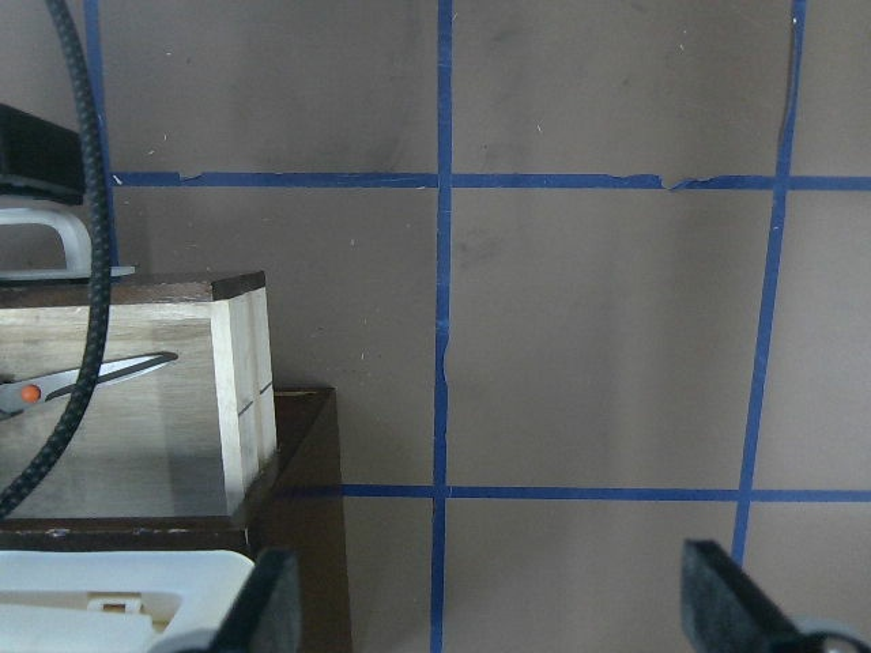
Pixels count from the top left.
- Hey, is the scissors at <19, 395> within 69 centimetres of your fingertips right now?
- Yep
